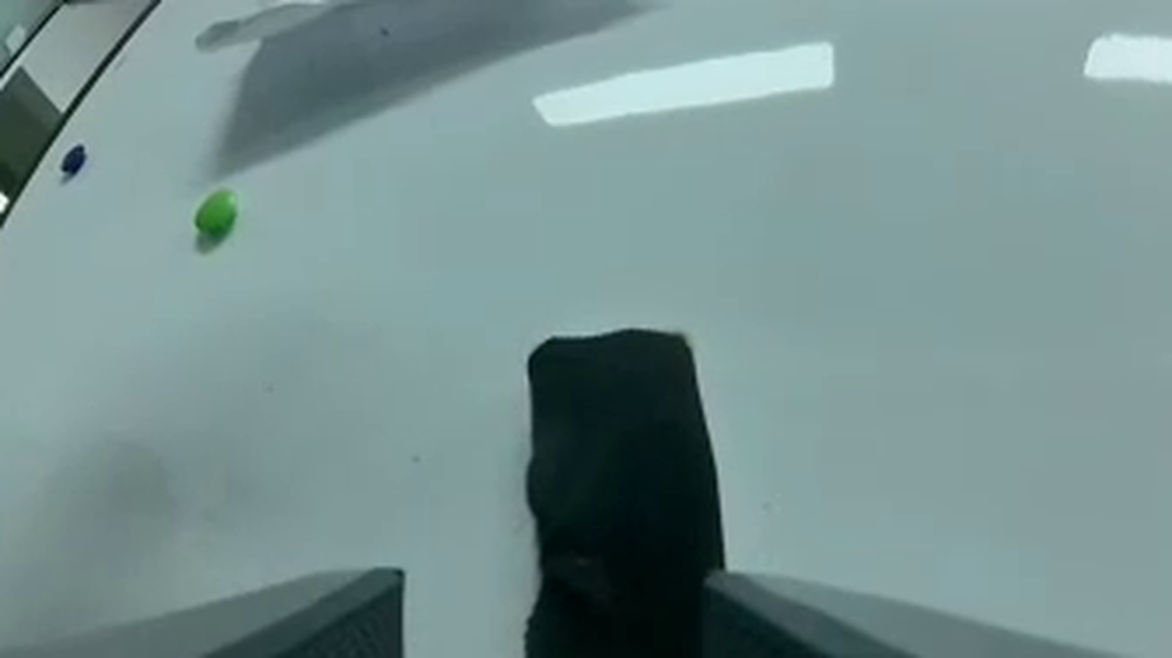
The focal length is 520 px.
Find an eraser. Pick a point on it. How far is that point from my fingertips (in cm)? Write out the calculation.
Where the fingertips would meet: pixel (507, 562), depth ≈ 10.7 cm
Eraser: pixel (613, 512), depth ≈ 13.8 cm
Forward = object depth - fingertip depth = 13.8 - 10.7 = 3.1 cm
Right of the fingertips ≈ 2.7 cm
Down from the fingertips ≈ 0.1 cm
Total distance = sqrt(forward^2 + right^2 + down^2) = sqrt(3.1^2 + 2.7^2 + 0.1^2) = 4.1 cm
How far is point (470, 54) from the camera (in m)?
0.304
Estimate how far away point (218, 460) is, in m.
0.215
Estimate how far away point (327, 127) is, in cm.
30.3
